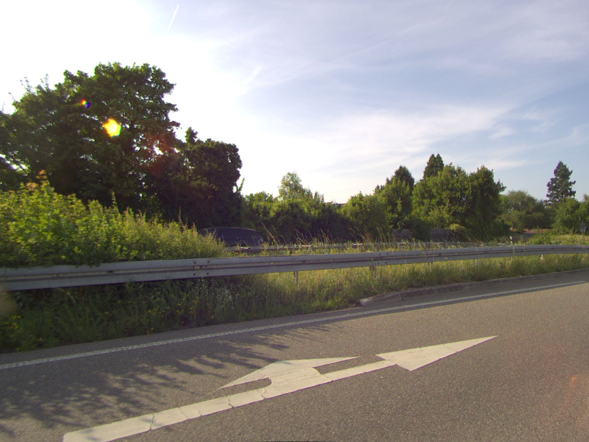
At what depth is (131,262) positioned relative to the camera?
5.37 m

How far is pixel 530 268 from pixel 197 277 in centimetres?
927

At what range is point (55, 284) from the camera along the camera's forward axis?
4985mm

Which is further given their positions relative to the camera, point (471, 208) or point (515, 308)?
point (471, 208)

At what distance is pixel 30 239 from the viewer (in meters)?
4.96

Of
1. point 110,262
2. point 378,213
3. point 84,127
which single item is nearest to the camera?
point 110,262

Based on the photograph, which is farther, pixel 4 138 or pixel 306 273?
pixel 4 138

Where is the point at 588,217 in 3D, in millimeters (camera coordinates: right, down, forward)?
(51175, -643, 63193)

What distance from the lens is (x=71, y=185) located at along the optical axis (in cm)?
2161

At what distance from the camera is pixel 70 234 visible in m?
5.28

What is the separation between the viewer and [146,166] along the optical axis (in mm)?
26862

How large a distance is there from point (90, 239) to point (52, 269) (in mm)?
717

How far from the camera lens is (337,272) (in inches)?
301

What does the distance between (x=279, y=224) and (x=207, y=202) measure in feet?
19.2

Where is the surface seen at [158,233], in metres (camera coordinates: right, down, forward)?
(-2.49, 0.22, 6.63)

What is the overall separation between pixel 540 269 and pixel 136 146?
2094 cm

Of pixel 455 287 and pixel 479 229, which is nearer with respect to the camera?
pixel 455 287

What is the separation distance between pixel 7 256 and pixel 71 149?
18.1m

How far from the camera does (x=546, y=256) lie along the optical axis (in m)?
11.5

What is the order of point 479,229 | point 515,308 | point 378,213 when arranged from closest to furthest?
point 515,308
point 378,213
point 479,229

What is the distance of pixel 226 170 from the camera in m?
25.3

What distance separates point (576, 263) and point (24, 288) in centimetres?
1462

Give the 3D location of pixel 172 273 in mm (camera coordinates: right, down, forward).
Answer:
(-1942, 800, 5772)
